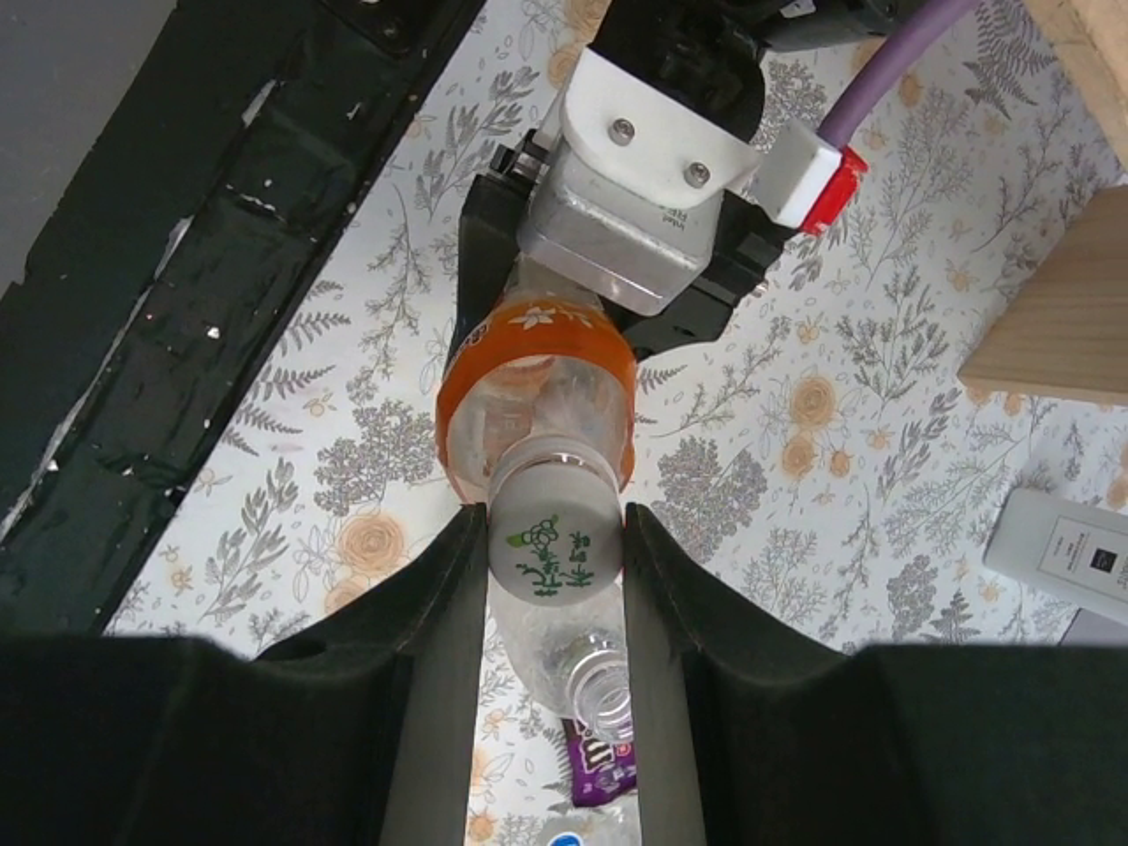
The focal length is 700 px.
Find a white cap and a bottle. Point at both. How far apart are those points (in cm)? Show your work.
White cap: at (554, 497), depth: about 14.0 cm
Bottle: at (1063, 547), depth: about 52.7 cm
Offset across the image: about 39.4 cm
Depth offset = 52.7 - 14.0 = 38.7 cm
Total distance = sqrt(offset across the image^2 + depth offset^2) = sqrt(39.4^2 + 38.7^2) = 55.2 cm
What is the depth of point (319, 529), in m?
0.424
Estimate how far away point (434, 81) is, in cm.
40.3
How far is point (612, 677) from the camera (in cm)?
27.0
